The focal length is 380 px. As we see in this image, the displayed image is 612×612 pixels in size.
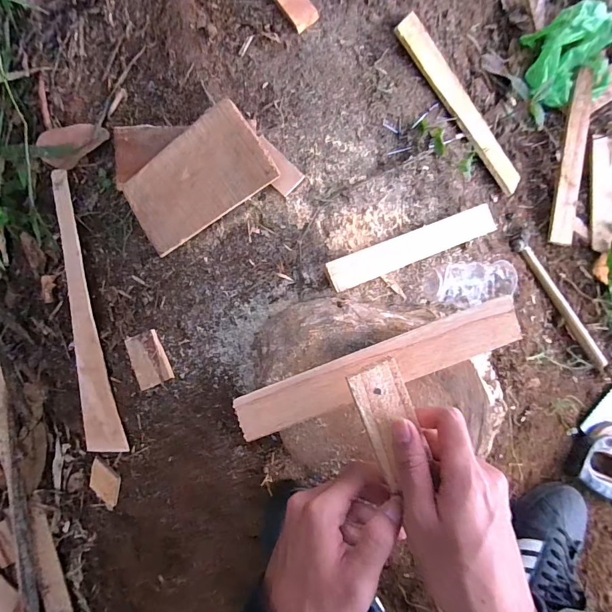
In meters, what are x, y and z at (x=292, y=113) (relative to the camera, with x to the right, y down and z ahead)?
(-0.018, -0.245, 0.472)

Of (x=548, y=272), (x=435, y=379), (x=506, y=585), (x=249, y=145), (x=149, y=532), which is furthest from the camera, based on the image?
(x=548, y=272)

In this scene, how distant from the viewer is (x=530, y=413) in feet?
1.84

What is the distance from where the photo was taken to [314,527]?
0.27 m

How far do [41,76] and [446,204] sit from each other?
568 millimetres

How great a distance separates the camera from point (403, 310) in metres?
0.43

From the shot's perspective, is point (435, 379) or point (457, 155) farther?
point (457, 155)

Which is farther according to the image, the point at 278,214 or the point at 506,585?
the point at 278,214

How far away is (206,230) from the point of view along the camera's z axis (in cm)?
47.5

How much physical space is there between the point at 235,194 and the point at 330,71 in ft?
0.67

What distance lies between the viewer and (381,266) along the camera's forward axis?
1.556 feet

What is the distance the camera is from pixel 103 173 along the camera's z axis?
19.46 inches

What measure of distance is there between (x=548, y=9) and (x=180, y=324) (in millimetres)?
804

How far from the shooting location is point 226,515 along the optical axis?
0.48 metres

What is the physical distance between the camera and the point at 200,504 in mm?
492

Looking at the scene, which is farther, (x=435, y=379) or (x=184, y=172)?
(x=184, y=172)

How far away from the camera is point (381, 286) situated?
1.564ft

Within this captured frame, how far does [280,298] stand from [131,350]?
211 mm

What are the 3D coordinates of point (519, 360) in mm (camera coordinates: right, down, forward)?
(290, 74, 524)

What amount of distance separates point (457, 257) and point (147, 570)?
2.012 feet

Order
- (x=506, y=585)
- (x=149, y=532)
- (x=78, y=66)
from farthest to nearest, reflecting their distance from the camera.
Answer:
(x=149, y=532) > (x=78, y=66) > (x=506, y=585)

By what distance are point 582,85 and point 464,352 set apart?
61.6 cm

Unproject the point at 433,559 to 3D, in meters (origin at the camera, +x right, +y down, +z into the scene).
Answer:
(0.078, 0.155, 0.237)
